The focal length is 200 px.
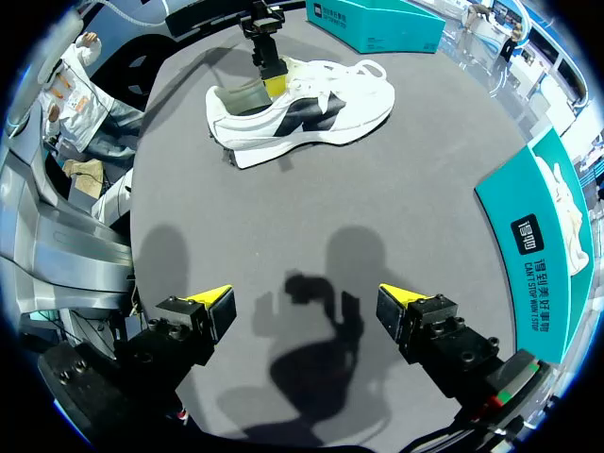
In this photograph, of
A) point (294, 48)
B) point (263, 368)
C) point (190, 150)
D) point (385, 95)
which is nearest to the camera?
point (263, 368)

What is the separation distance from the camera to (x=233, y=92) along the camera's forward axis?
225 millimetres

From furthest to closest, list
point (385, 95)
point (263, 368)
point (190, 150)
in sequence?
1. point (190, 150)
2. point (385, 95)
3. point (263, 368)

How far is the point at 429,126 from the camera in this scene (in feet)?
0.938

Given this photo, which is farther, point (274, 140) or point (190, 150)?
point (190, 150)

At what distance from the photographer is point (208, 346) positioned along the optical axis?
0.230ft

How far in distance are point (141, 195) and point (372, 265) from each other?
435 mm

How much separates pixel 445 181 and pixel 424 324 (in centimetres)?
27.5

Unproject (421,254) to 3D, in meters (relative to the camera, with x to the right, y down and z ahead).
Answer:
(0.152, 0.049, 0.231)

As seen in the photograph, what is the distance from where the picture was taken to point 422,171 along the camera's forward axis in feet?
0.863

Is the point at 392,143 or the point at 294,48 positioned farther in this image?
the point at 294,48

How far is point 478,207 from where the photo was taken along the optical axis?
237 millimetres

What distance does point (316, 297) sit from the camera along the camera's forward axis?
22.9cm

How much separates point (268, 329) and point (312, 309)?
0.064 metres

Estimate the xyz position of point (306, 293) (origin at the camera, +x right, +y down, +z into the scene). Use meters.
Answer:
(0.000, 0.093, 0.232)

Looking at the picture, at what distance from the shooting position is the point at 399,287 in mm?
222

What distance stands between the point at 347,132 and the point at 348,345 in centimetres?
29.2

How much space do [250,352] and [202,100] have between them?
50.2 centimetres

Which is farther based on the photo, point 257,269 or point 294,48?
point 294,48

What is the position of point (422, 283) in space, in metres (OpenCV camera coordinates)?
(0.151, 0.086, 0.219)

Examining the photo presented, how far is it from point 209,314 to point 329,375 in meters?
0.211

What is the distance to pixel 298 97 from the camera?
0.700ft

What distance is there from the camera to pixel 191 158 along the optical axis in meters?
0.310
